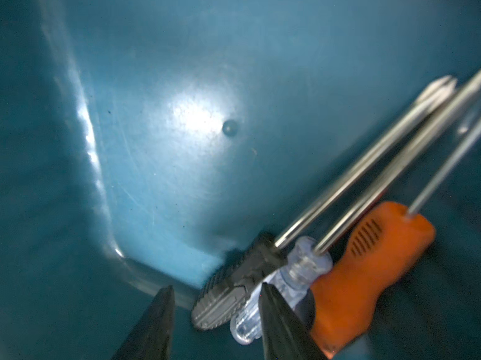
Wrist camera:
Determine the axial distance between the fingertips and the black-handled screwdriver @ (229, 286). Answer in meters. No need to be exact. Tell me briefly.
Estimated 0.01 meters.

